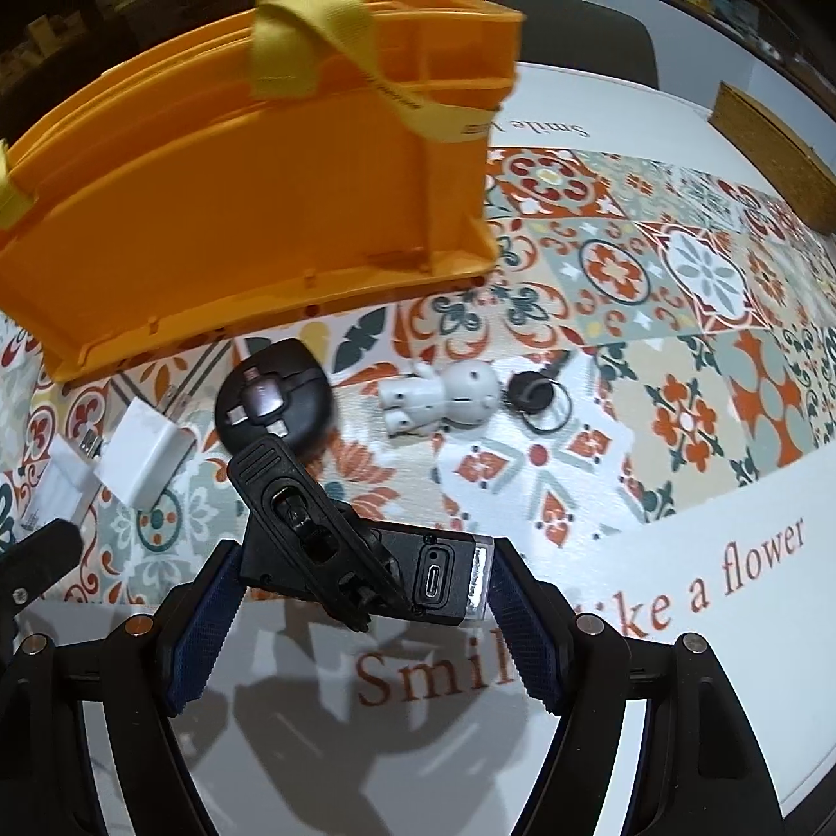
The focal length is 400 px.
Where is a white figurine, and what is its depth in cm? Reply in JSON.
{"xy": [462, 393], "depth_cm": 15.1}
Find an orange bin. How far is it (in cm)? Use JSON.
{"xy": [191, 207], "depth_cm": 13.0}
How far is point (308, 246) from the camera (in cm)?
17.1
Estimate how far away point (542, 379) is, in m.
0.164
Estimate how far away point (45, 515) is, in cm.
18.1
